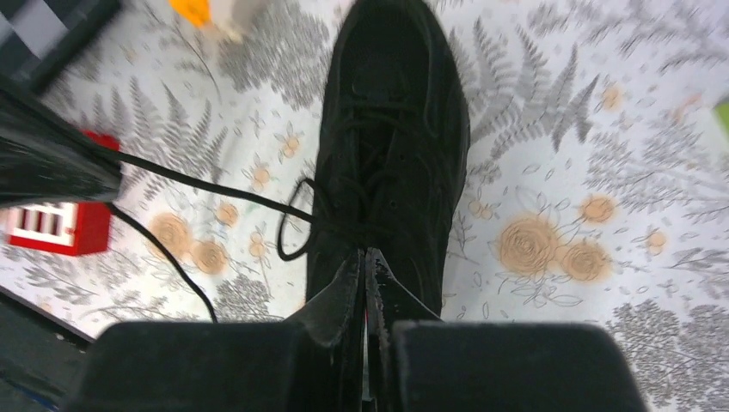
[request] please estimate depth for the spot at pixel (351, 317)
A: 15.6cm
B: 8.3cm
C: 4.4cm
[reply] B
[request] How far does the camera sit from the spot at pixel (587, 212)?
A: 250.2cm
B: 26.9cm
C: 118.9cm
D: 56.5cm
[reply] B
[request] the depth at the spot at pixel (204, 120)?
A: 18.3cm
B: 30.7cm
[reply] B
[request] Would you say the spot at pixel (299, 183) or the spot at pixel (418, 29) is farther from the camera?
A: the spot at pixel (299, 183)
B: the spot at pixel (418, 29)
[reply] A
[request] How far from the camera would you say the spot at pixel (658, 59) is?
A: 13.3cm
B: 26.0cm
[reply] B
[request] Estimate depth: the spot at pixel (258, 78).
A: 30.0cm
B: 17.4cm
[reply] A
